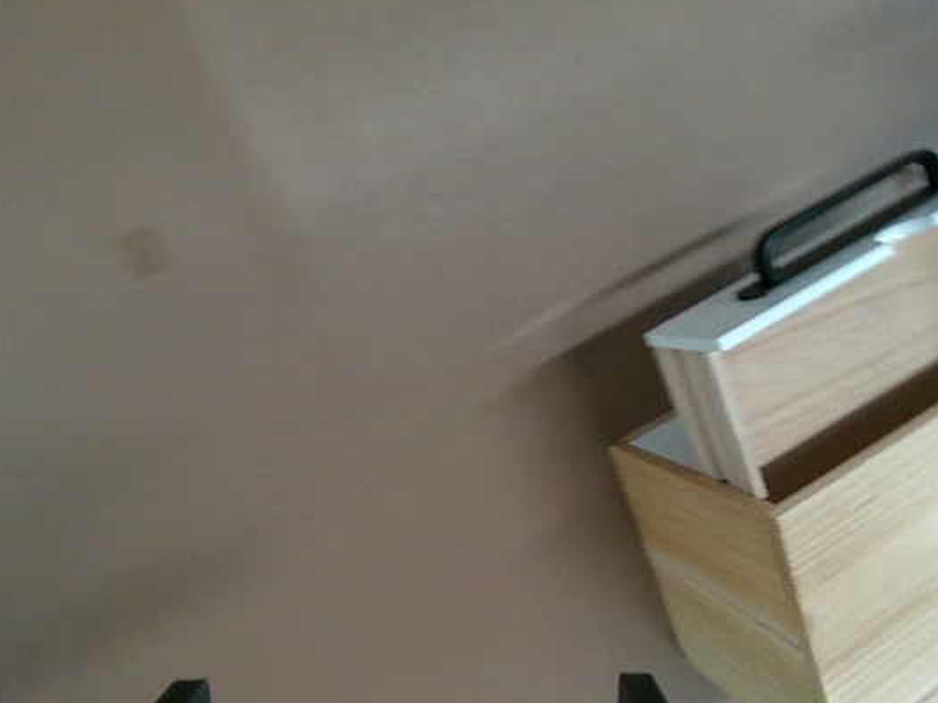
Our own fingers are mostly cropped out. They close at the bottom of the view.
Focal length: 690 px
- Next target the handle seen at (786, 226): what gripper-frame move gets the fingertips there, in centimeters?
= right: 22.2 / up: 16.9 / forward: 30.0
